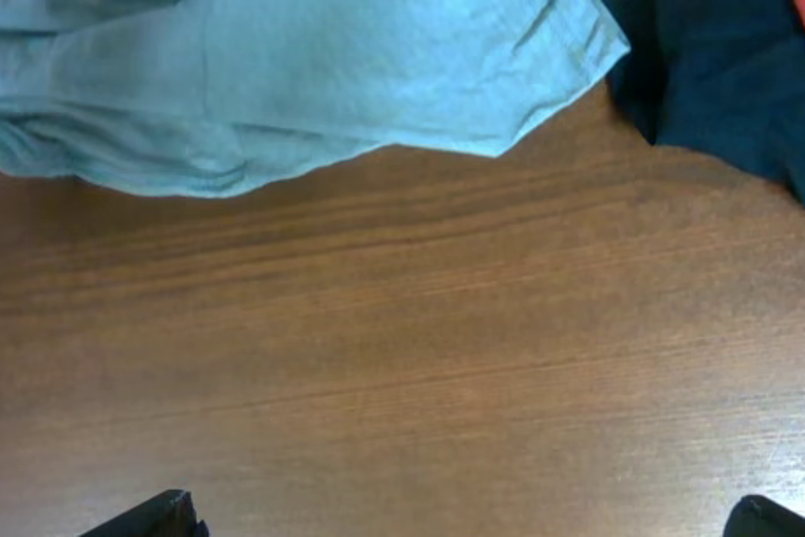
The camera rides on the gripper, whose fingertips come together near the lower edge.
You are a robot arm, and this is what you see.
closer to gripper tips (the cloth seen at column 160, row 97, the fabric seen at column 721, row 90)	the fabric
